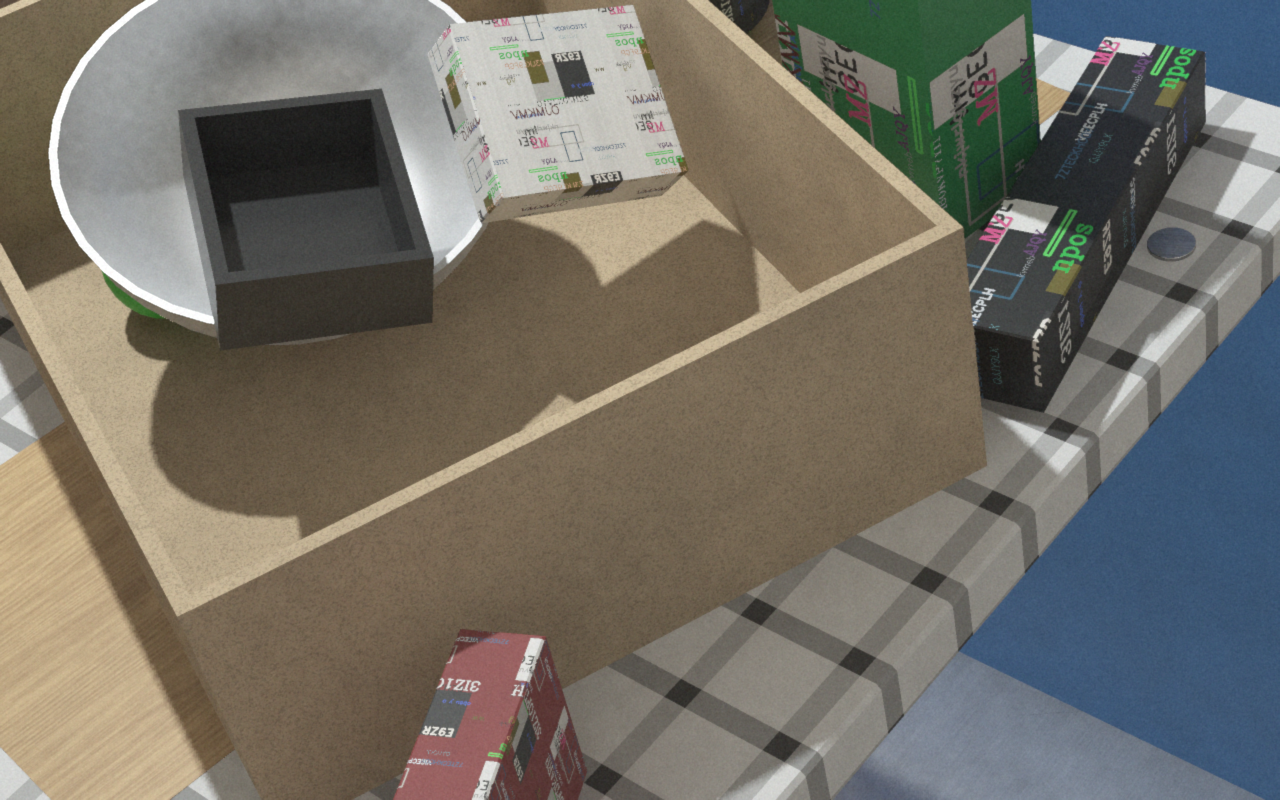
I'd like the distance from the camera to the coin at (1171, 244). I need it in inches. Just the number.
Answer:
37.9
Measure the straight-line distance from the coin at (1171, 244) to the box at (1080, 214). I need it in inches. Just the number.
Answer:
2.2
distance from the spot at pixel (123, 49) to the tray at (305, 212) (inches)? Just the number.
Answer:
4.9
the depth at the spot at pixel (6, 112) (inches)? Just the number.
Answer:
41.6
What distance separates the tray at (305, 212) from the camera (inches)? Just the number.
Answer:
37.0
